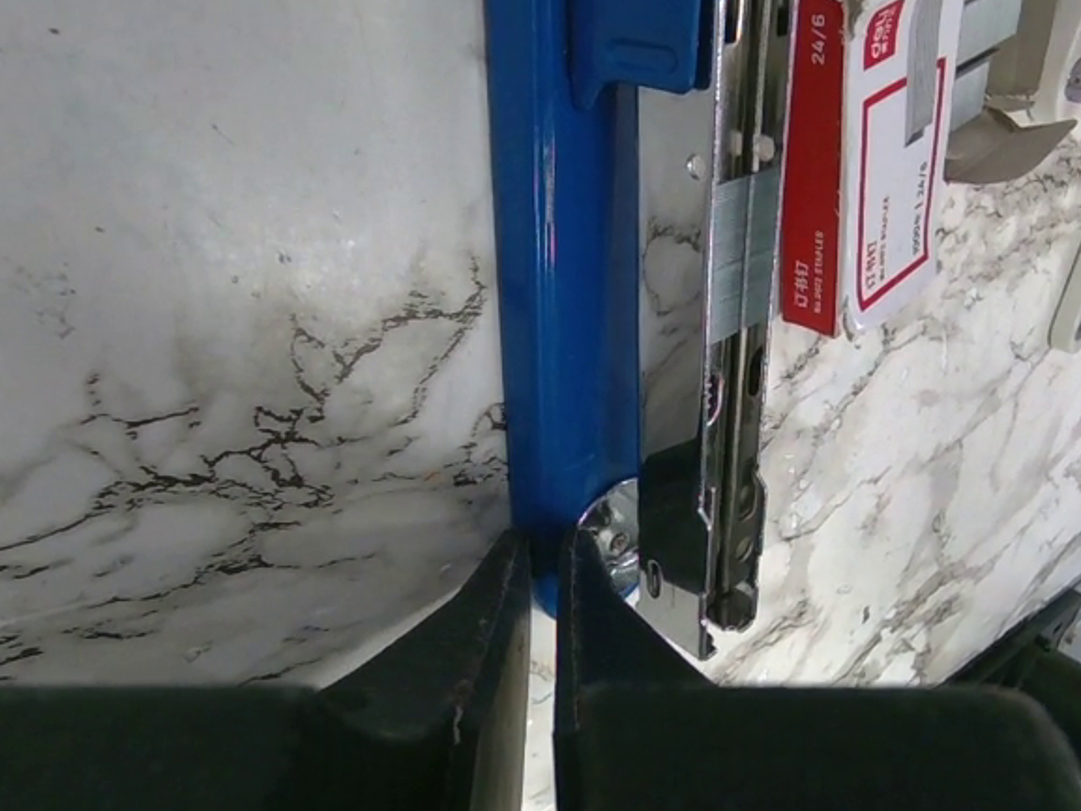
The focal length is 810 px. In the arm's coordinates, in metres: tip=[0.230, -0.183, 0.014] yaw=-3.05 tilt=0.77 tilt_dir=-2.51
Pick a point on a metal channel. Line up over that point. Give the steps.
Metal channel: at (729, 358)
Going straight down, the gripper lands at: (523, 528)
Error right in the picture ≈ 0.016 m
Error up in the picture ≈ 0.041 m
Picture right, in the arm's axes = (cos(yaw), sin(yaw)) = (cos(-3.05), sin(-3.05)) = (-0.996, -0.091)
Picture up, in the arm's axes = (-sin(yaw), cos(yaw)) = (0.091, -0.996)
Move = error right * picture right + error up * picture up = 0.016 * (-0.996, -0.091) + 0.041 * (0.091, -0.996) = (-0.012, -0.042) m
Target = tip + move = (0.230, -0.183) + (-0.012, -0.042) = (0.218, -0.225) m
Length of the move = sqrt((-0.012)^2 + (-0.042)^2) = 0.044 m
Lined up before moving (within 0.02 m)? 0.044 >= 0.02, so no
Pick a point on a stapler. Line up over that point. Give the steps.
Stapler: at (561, 265)
Going straight down, the gripper lands at: (523, 528)
Error right in the picture ≈ 0.002 m
Error up in the picture ≈ 0.053 m
Picture right, in the arm's axes = (cos(yaw), sin(yaw)) = (cos(-3.05), sin(-3.05)) = (-0.996, -0.091)
Picture up, in the arm's axes = (-sin(yaw), cos(yaw)) = (0.091, -0.996)
Move = error right * picture right + error up * picture up = 0.002 * (-0.996, -0.091) + 0.053 * (0.091, -0.996) = (0.003, -0.053) m
Target = tip + move = (0.230, -0.183) + (0.003, -0.053) = (0.233, -0.236) m
Length of the move = sqrt(0.003^2 + (-0.053)^2) = 0.053 m
Lined up before moving (within 0.02 m)? 0.053 >= 0.02, so no
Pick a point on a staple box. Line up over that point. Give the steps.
Staple box: at (890, 171)
Going straight down, the gripper lands at: (523, 528)
Error right in the picture ≈ 0.078 m
Error up in the picture ≈ 0.059 m
Picture right, in the arm's axes = (cos(yaw), sin(yaw)) = (cos(-3.05), sin(-3.05)) = (-0.996, -0.091)
Picture up, in the arm's axes = (-sin(yaw), cos(yaw)) = (0.091, -0.996)
Move = error right * picture right + error up * picture up = 0.078 * (-0.996, -0.091) + 0.059 * (0.091, -0.996) = (-0.072, -0.066) m
Target = tip + move = (0.230, -0.183) + (-0.072, -0.066) = (0.158, -0.249) m
Length of the move = sqrt((-0.072)^2 + (-0.066)^2) = 0.098 m
Lined up before moving (within 0.02 m)? 0.098 >= 0.02, so no
